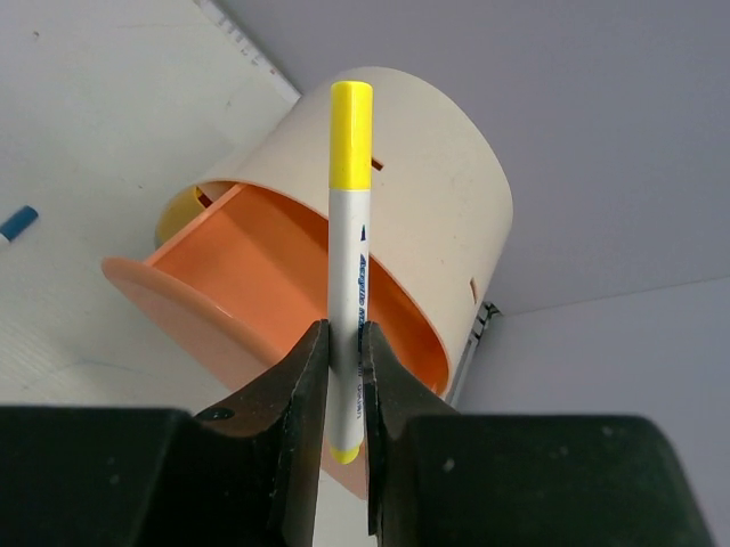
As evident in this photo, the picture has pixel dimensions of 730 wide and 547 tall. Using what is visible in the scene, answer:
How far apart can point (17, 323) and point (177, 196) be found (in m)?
0.18

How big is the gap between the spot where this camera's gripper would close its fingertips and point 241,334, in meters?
0.07

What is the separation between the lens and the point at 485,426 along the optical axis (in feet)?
0.11

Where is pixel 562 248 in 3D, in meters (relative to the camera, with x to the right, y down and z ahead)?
(0.262, -0.042, 0.591)

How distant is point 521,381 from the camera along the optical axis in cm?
62.1

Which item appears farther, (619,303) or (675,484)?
(619,303)

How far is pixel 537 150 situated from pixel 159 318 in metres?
0.44

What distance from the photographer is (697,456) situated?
418 millimetres

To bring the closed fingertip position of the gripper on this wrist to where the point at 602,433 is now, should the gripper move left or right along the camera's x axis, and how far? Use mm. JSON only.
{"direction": "right", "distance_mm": 24}

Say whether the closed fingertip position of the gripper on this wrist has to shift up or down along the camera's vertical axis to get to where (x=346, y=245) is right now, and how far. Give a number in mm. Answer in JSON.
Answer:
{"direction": "up", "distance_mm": 27}

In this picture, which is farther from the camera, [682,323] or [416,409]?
[682,323]

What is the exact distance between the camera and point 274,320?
277mm

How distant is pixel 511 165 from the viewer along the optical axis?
53.1 centimetres

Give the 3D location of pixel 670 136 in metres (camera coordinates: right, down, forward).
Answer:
(0.298, -0.141, 0.432)

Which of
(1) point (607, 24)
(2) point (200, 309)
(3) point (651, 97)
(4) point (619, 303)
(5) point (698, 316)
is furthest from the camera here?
(4) point (619, 303)

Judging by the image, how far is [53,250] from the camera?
0.36 meters

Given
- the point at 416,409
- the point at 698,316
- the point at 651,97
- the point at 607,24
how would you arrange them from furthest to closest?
the point at 698,316 → the point at 651,97 → the point at 607,24 → the point at 416,409

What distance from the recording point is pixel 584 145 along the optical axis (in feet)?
1.56

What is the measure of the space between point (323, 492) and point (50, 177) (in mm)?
393

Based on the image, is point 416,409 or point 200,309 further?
point 200,309

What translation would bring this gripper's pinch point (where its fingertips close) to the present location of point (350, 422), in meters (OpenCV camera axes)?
(0.001, 0.031, 0.001)

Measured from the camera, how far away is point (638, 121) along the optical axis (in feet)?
1.43

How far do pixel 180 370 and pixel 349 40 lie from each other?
39.5cm

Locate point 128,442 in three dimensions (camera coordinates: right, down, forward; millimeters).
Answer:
(-17, 12, 32)

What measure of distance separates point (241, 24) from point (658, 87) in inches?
18.16

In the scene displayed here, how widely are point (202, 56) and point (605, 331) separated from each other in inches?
23.28

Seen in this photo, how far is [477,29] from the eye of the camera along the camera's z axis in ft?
1.42
